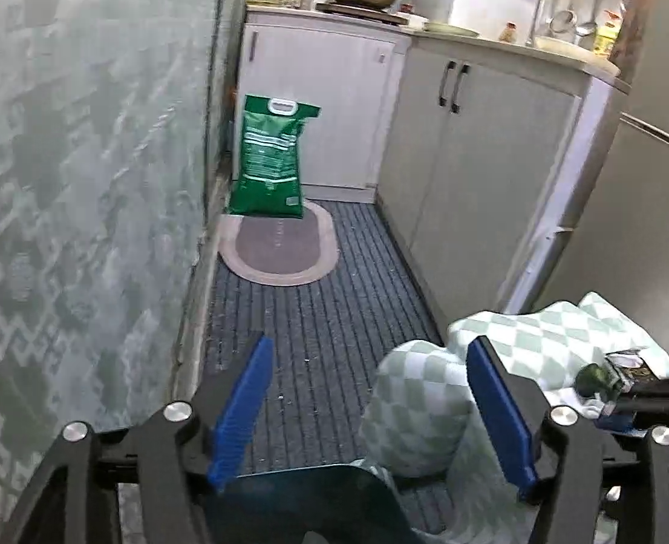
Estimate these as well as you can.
Input: Is the spot at 314,143 farther from the camera than the spot at 591,439, or is it the other way around?
Output: the spot at 314,143
Input: Distance of the spot at 407,252 from the lens in centimeters?
Output: approx. 118.0 centimeters
Input: Depth difference? the spot at 294,84 vs. the spot at 547,290. Answer in centimeters.
Output: approx. 54.9 centimeters
Input: How far does the camera sit from the spot at 344,156 in centimeters?
Output: approx. 139.0 centimeters
Input: So how far away from us is the spot at 272,230 in this picture in centimeters?
Output: approx. 124.5 centimeters
Input: how far between the spot at 294,84 and the spot at 547,290
Answer in centimeters.
Output: approx. 105.2 centimeters
